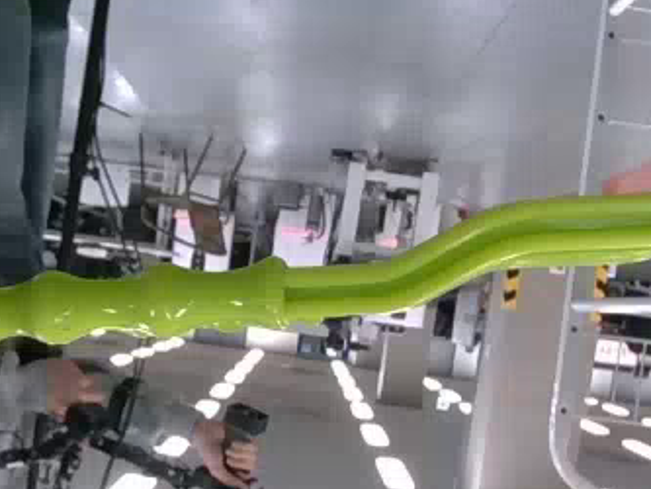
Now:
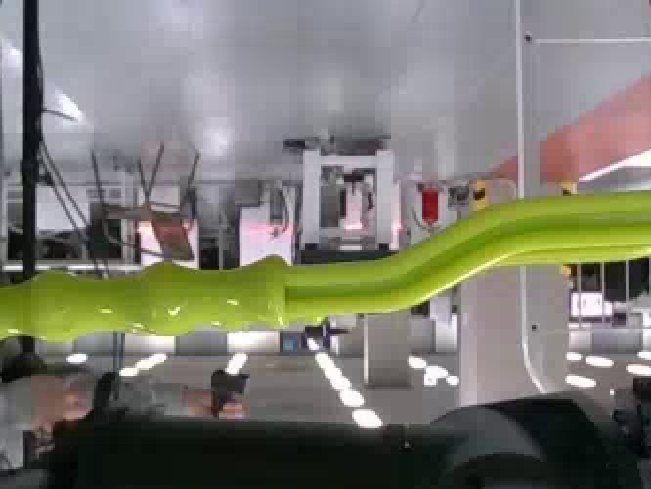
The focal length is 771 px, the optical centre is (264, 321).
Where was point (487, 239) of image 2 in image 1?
moved
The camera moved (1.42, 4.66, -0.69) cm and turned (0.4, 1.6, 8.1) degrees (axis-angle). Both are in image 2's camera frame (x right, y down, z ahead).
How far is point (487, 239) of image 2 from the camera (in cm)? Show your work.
Same point in image 1: it moved, so can't triangulate
Depth by eye ≈ 18.9 cm
